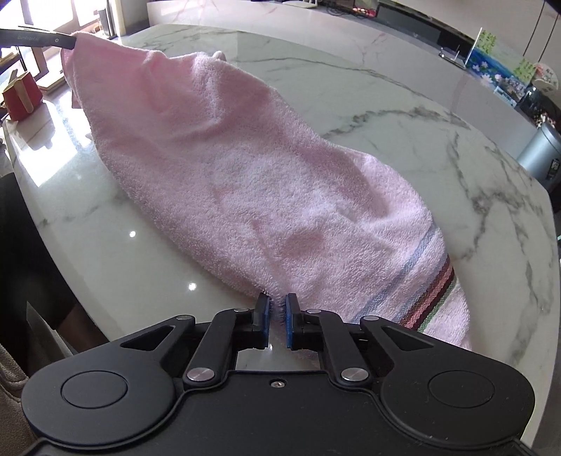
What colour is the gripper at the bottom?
Black.
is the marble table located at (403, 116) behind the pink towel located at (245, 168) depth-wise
Yes
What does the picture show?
A black gripper is over a pale pink cloth with a striped end, spread across a shiny marble-patterned tabletop with a few items around the edges.
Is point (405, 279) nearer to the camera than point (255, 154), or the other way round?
Point (405, 279)
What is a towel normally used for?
It is used for drying things, such as skin, hair or dishes.
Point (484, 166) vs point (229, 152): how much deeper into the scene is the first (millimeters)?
Approx. 65 millimetres
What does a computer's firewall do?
It monitors network traffic and blocks connections that aren't allowed.
